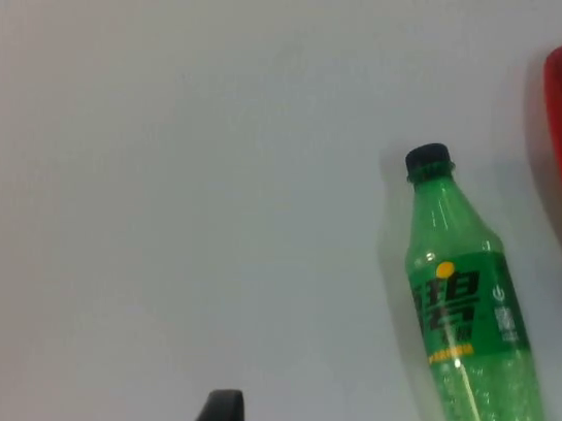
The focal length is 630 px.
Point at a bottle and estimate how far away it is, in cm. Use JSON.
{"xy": [462, 289], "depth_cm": 37.3}
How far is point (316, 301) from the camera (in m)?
0.426
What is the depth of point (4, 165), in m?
0.453
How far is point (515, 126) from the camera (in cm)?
47.2
